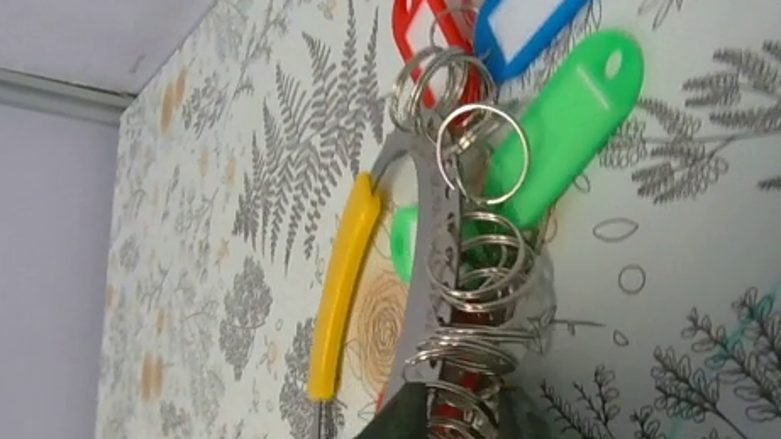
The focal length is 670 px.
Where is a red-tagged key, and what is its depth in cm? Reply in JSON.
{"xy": [419, 0], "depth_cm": 17.9}
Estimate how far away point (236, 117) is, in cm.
34.9
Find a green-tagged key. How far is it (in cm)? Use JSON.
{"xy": [592, 90], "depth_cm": 13.3}
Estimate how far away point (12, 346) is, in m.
0.678
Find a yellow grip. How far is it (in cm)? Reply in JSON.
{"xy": [363, 207], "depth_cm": 20.9}
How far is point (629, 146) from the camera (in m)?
0.131
